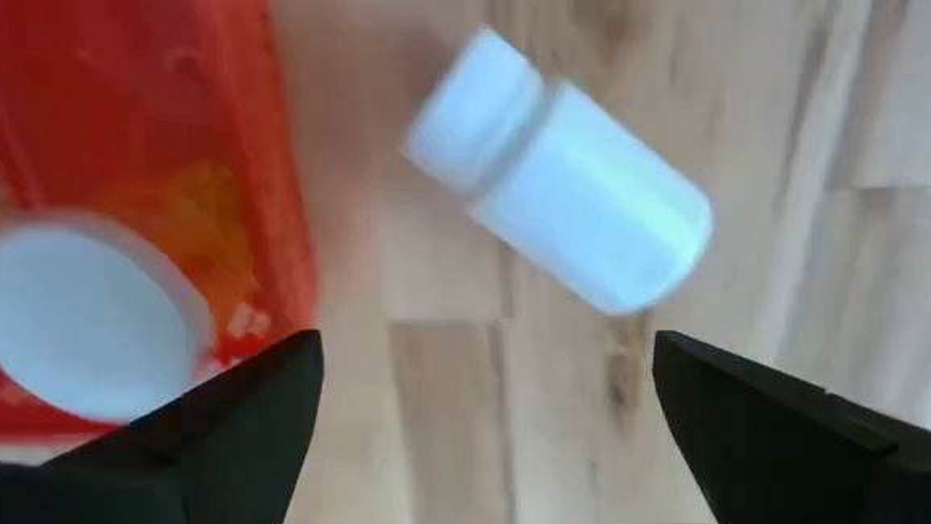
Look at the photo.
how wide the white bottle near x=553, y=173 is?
Close to 3.8 cm.
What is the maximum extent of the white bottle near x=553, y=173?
Approximately 7.2 cm.
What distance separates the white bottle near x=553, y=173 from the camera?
Maybe 11.7 cm.
